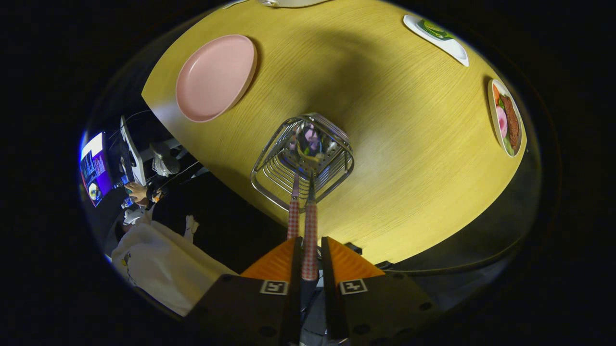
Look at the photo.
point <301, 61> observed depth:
160 millimetres
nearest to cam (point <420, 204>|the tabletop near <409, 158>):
the tabletop near <409, 158>
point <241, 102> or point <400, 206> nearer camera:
point <241, 102>
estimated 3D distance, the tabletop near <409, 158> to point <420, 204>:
109 millimetres
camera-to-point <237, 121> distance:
220 millimetres
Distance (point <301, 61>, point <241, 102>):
117 millimetres
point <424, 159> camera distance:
194 millimetres
